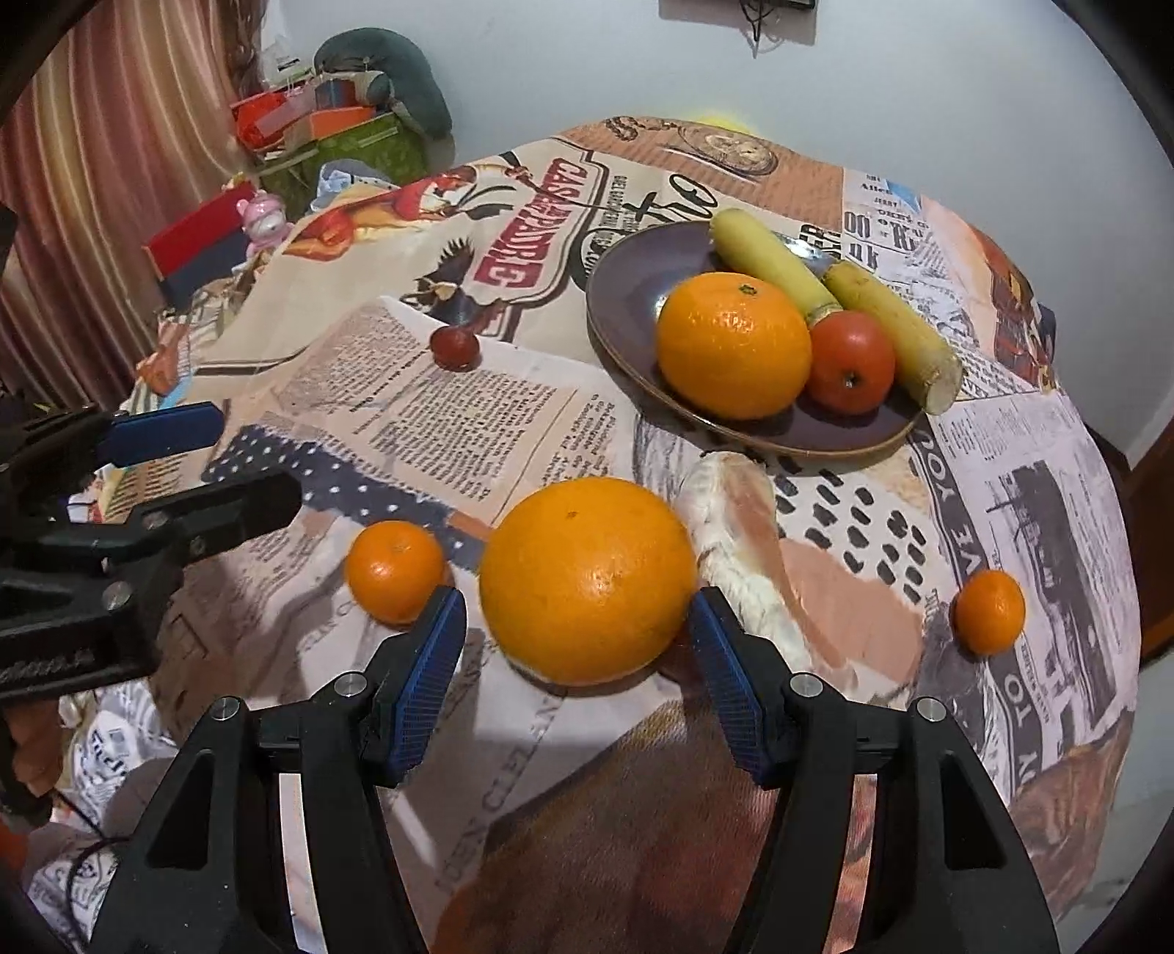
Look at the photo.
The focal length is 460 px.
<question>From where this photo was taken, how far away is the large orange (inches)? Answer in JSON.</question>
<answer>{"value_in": 4.1}</answer>
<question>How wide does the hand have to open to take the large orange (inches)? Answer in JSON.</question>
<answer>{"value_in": 2.3}</answer>
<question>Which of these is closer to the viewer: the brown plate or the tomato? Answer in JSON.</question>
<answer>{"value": "tomato"}</answer>
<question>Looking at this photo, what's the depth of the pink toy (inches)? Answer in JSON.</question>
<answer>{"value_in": 23.8}</answer>
